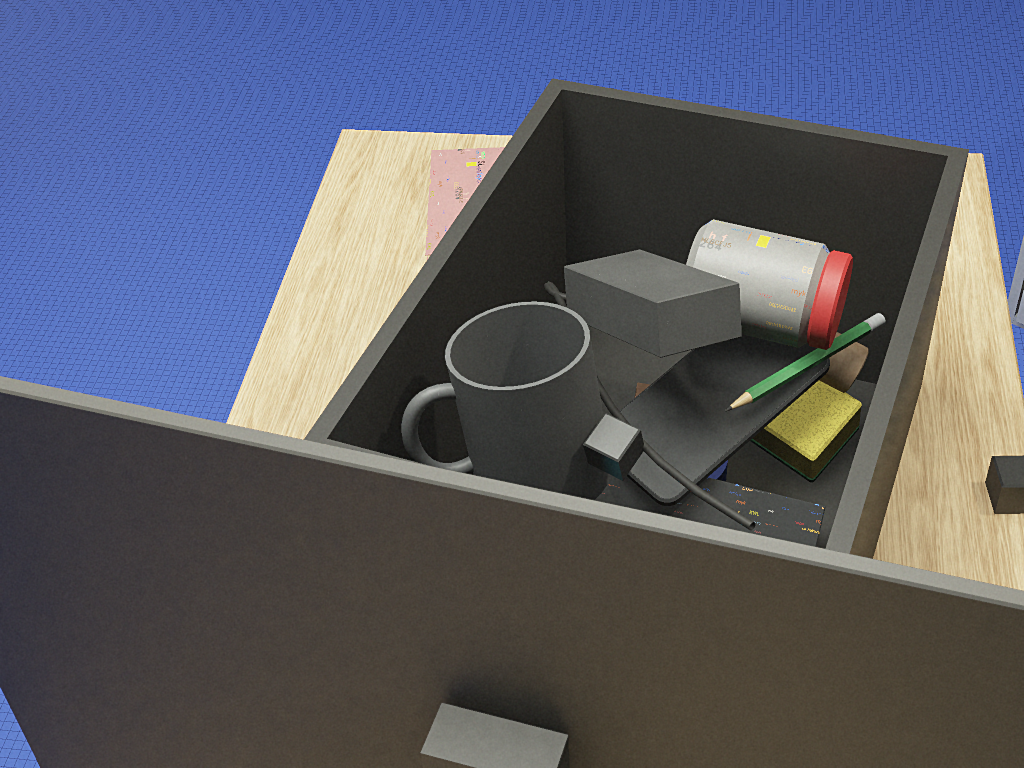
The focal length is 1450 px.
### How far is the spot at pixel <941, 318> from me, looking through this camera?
118.4 centimetres from the camera.

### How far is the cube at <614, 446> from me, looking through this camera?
84.7 centimetres from the camera.

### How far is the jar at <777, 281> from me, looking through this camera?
94.7 centimetres from the camera.

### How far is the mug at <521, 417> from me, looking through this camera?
83.3 centimetres from the camera.

